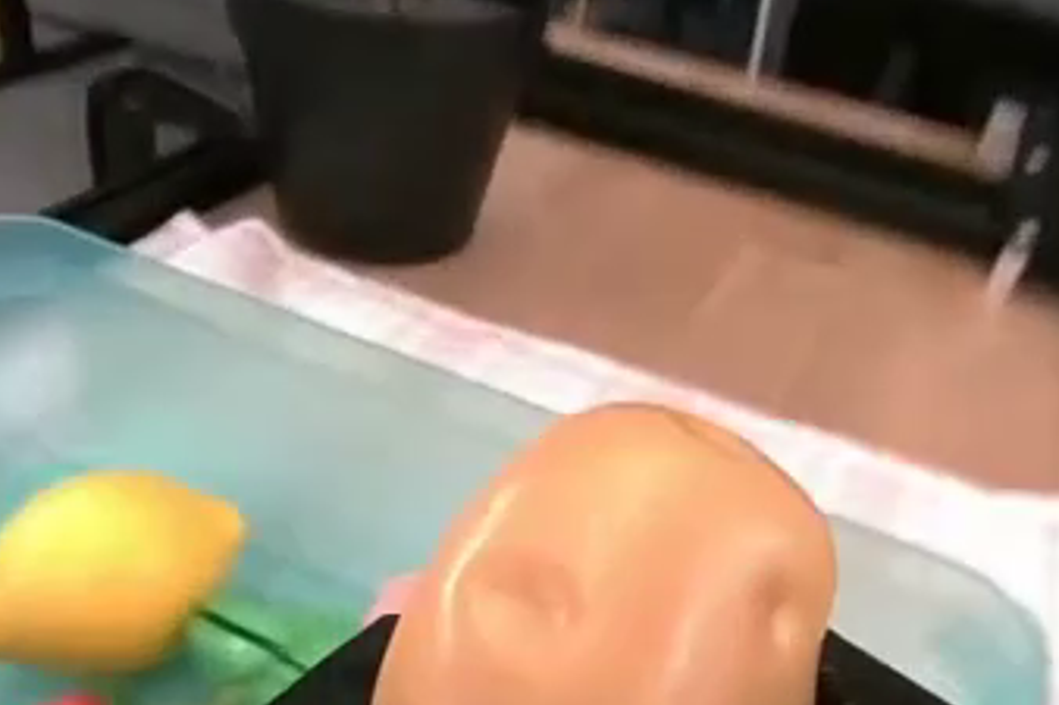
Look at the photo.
Compare the tan potato seen at (596, 681) with the lemon seen at (108, 559): which one is closer to the camera? Reply in plain English.

The tan potato is the nearer one.

narrower than 1 inch, the lemon seen at (108, 559)?

Nope.

